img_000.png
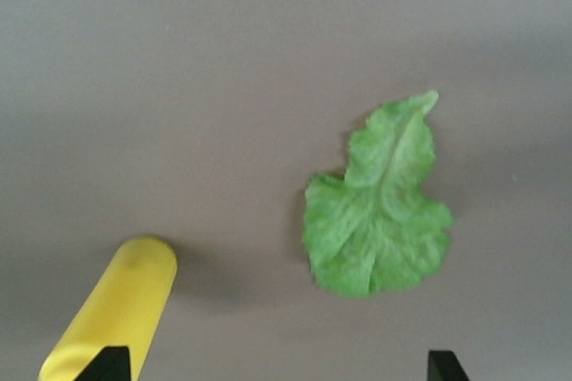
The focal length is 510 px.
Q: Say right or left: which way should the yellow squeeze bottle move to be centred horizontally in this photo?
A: Right
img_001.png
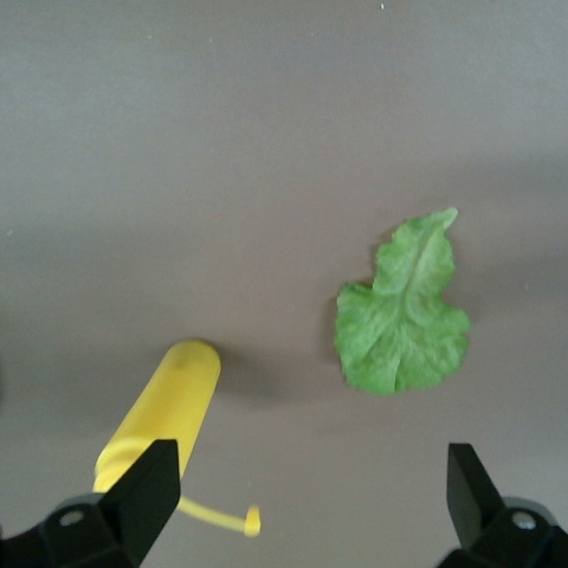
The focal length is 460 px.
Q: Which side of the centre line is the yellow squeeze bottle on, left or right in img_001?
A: Left
